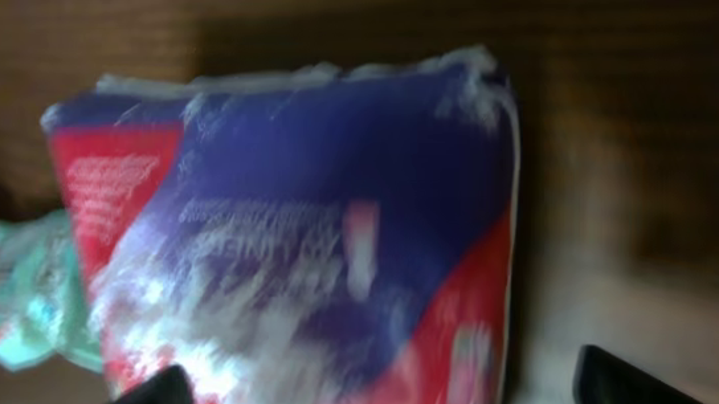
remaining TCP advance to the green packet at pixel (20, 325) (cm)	8.7
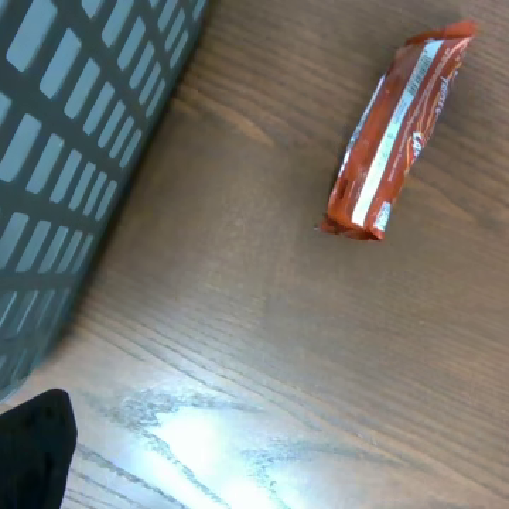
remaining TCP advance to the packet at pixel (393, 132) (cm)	24.5
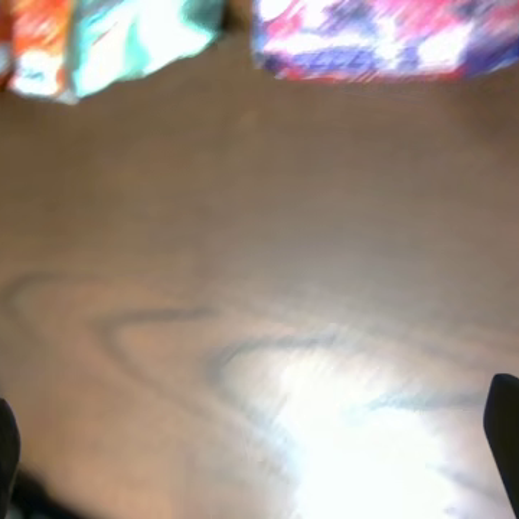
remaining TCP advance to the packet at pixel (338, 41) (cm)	16.1
